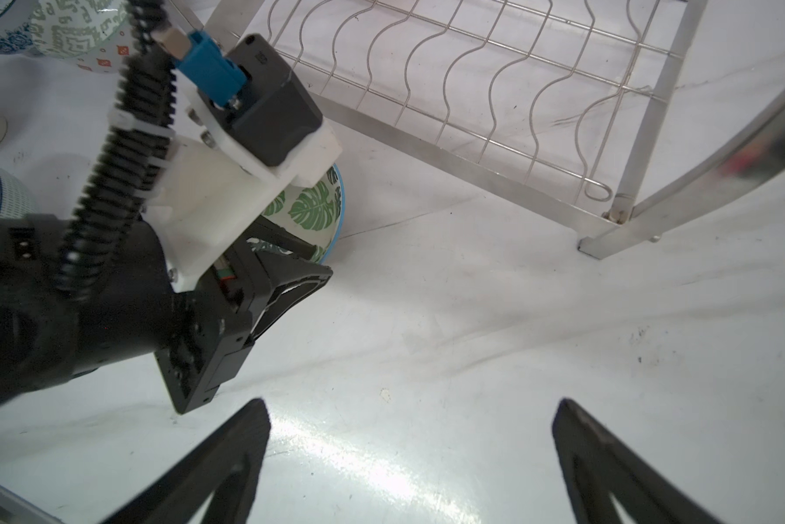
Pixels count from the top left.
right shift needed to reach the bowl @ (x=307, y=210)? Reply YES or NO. NO
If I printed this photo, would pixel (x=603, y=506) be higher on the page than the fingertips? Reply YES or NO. NO.
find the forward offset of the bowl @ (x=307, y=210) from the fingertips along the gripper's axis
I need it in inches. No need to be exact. Still 8 in.
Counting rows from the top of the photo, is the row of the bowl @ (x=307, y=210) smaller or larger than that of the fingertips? The row number is smaller for the bowl @ (x=307, y=210).
